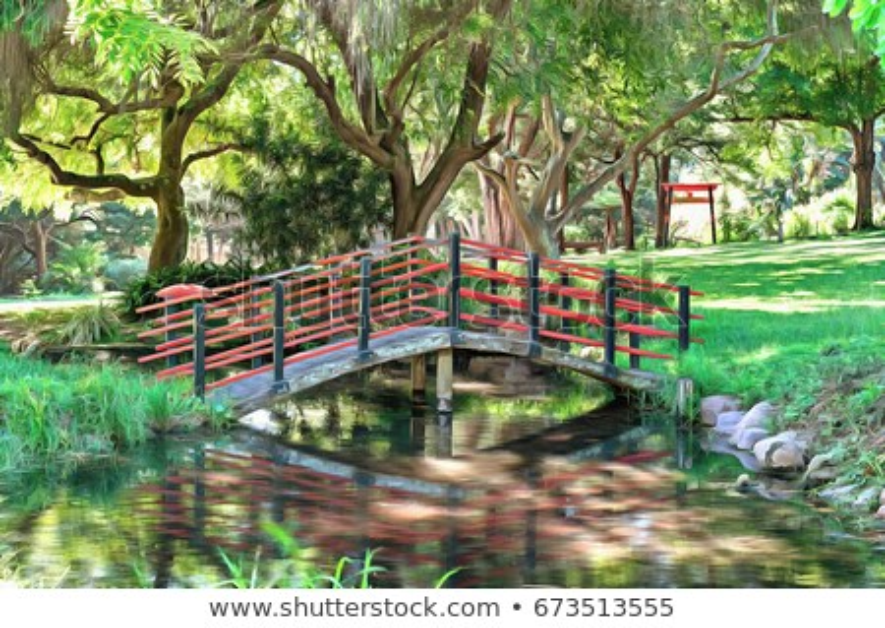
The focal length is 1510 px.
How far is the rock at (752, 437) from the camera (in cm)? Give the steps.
Endpoints: (737, 448), (762, 428)
Physical size ≈ 28.9 cm
Size in pixels = √((762 - 737)² + (448 - 428)²) = 32 px
Distance = focal length × physical size / size in pixels = 1510 × 28.9 / 32 = 1363.7 cm
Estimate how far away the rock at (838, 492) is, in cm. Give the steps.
Endpoints: (818, 495), (858, 488)
Physical size ≈ 30.4 cm
Size in pixels = √((858 - 818)² + (495 - 488)²) = 41 px
Distance = focal length × physical size / size in pixels = 1510 × 30.4 / 41 = 1119.6 cm
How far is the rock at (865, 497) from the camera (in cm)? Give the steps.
Endpoints: (852, 502), (882, 502)
Physical size ≈ 21.5 cm
Size in pixels = 882 - 852 = 30 px
Distance = focal length × physical size / size in pixels = 1510 × 21.5 / 30 = 1082.2 cm
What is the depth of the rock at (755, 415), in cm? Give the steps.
Endpoints: (737, 423), (771, 423)
Physical size ≈ 31.6 cm
Size in pixels = 771 - 737 = 34 px
Distance = focal length × physical size / size in pixels = 1510 × 31.6 / 34 = 1403.4 cm
